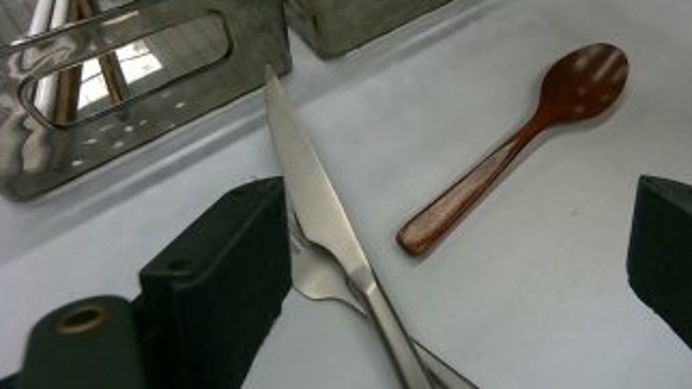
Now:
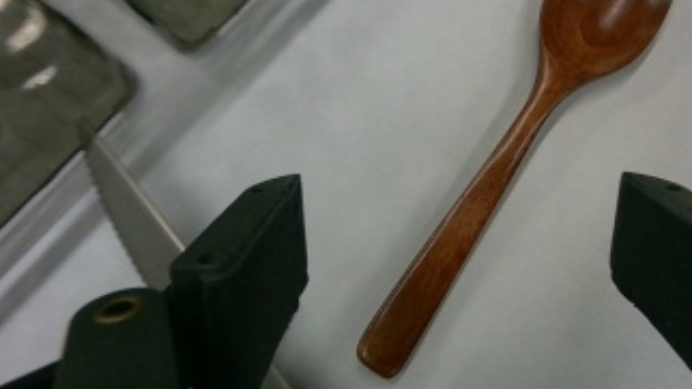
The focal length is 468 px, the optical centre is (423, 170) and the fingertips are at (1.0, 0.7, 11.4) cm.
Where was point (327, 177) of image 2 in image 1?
[396, 140]
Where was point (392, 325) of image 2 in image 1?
[424, 222]
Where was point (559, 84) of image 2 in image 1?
[549, 116]
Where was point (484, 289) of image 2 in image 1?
[486, 223]
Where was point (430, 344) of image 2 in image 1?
[445, 247]
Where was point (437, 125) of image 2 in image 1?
[469, 129]
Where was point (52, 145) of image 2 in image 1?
[248, 78]
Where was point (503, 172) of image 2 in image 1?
[506, 159]
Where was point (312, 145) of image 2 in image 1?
[390, 122]
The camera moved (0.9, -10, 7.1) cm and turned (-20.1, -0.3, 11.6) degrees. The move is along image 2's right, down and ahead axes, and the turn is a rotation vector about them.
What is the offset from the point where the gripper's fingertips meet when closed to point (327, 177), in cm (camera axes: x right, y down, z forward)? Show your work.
Match in image 1: (396, 140)
Lens distortion: small
With the camera's turn undone = (396, 140) rotated by (20.1, 0.3, -11.6) degrees = (373, -28)
Shift in y = -28 − 177 = -205 px
Pixels from centre = -28 − 170 = -198 px
Depth = (focal length × move down − pixels from centre × move ahead) ÷ shift = (468 × (-10) − (-198) × 7.1) ÷ (-205) = (-4680 − (-1405.8)) ÷ (-205) = -3274.2 ÷ (-205) = 16.0 cm
Right of the camera = (x − centre x) × depth ÷ focal length = (327 − 423) × 16.0 ÷ 468 = -3.3 cm
Down from the camera = (y − centre y) × depth ÷ focal length = (177 − 170) × 16.0 ÷ 468 = 0.2 cm
From the fingertips = (right, down, depth) − fingertips = (-3.3, 0.2, 16.0) − (1.0, 0.7, 11.4) = (-4.3, -0.5, 4.6) cm
Would closing now pinch that exact spot? no
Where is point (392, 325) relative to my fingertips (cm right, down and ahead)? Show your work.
Match in image 1: (424, 222)
Lens distortion: small
With the camera's turn undone = (424, 222) rotated by (20.1, 0.3, -11.6) degrees = (420, 55)
Shift in y = 55 − 325 = -270 px
Pixels from centre = 55 − 170 = -115 px
Depth = (focal length × move down − pixels from centre × move ahead) ÷ shift = (468 × (-10) − (-115) × 7.1) ÷ (-270) = (-4680 − (-816.5)) ÷ (-270) = -3863.5 ÷ (-270) = 14.3 cm
Right of the camera = (x − centre x) × depth ÷ focal length = (392 − 423) × 14.3 ÷ 468 = -0.9 cm
Down from the camera = (y − centre y) × depth ÷ focal length = (325 − 170) × 14.3 ÷ 468 = 4.7 cm
From the fingertips = (right, down, depth) − fingertips = (-0.9, 4.7, 14.3) − (1.0, 0.7, 11.4) = (-1.9, 4.0, 2.9) cm
Would closing now pinch that exact spot? no
